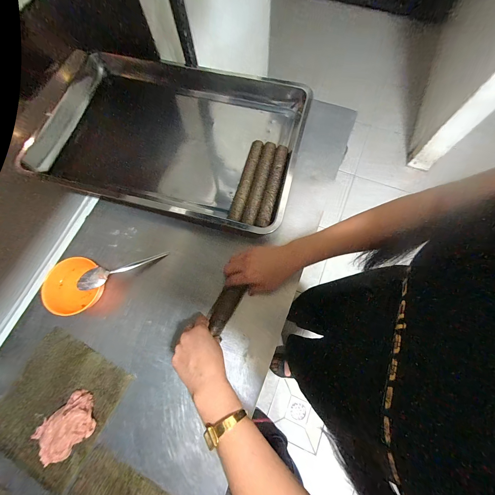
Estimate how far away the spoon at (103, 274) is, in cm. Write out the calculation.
Opposite edges: (80, 290), (168, 252)
Real size across the view ≈ 19.0 cm
Size in the image = √((168 − 80)² + (290 − 252)²) = 96 px
Focal length ≈ 240 px
Depth = focal length × real size / size in the image = 240 × 19.0 / 96 = 47.5 cm
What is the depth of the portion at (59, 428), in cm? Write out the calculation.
Opposite edges: (38, 455), (93, 400)
Real size across the view ≈ 12.8 cm
Size in the image = √((93 − 38)² + (455 − 400)²) = 78 px
Depth = focal length × real size / size in the image = 240 × 12.8 / 78 = 39.4 cm
